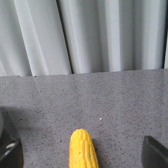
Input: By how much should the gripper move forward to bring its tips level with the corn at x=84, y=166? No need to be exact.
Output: 6 in
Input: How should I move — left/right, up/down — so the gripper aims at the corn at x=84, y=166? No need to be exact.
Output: Right by 0 in, then down by 6 in
